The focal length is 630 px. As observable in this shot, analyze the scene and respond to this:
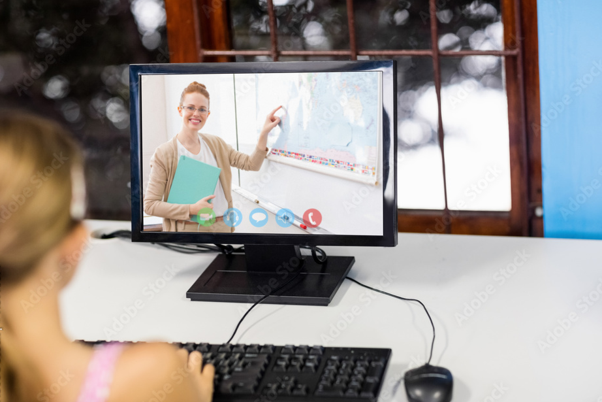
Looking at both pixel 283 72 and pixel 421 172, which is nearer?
pixel 283 72

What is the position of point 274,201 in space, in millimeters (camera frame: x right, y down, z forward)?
(-52, 0, 1237)

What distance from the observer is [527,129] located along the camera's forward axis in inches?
60.6

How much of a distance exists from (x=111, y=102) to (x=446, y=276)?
1192 millimetres

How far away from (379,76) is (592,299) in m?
0.56

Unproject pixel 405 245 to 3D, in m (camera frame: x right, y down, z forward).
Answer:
(0.24, 0.10, 1.47)

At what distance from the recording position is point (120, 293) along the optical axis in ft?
4.24

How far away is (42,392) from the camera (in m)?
0.78

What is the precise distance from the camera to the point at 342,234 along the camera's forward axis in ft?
3.98

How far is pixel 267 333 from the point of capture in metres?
1.10

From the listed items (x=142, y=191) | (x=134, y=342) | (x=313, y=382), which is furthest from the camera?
(x=142, y=191)

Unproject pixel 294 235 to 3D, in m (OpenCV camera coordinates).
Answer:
(-0.01, 0.07, 1.24)

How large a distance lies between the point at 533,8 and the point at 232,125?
783 millimetres

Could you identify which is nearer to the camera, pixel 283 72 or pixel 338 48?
pixel 283 72

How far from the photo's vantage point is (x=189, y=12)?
5.63ft

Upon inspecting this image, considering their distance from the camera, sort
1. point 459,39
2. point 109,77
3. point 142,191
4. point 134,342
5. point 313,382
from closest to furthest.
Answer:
point 313,382
point 134,342
point 142,191
point 459,39
point 109,77

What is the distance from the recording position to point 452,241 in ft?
4.83

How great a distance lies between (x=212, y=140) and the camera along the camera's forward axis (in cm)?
124

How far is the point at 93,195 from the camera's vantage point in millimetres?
2063

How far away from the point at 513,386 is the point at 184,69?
2.72 feet

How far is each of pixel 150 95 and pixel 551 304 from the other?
0.87 metres

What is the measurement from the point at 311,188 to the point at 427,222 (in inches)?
22.9

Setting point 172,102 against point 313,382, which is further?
point 172,102
